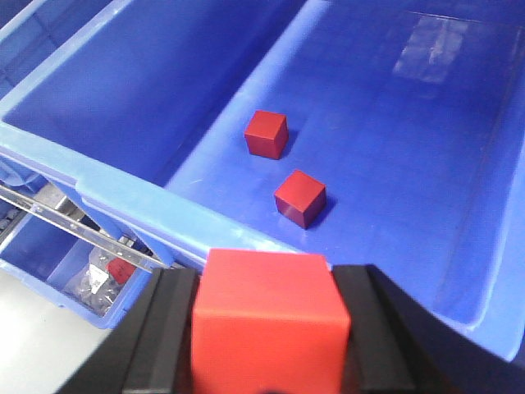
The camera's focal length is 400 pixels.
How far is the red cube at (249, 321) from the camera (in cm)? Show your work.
Physical size ≈ 3.3 cm
Opposite edges: (192, 321), (350, 321)
Apparent size = 350 - 192 = 158 px
Depth = focal length × physical size / apparent size = 400 × 3.3 / 158 = 8.4 cm
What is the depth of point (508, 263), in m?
0.18
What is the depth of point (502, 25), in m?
0.50
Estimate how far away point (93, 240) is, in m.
0.47
